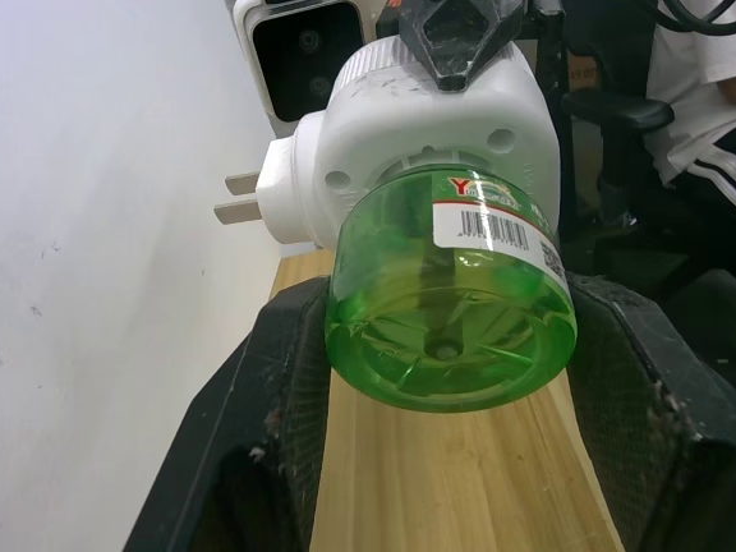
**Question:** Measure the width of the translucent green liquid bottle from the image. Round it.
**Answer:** 4cm

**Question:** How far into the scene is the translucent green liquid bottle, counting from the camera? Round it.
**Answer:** 8cm

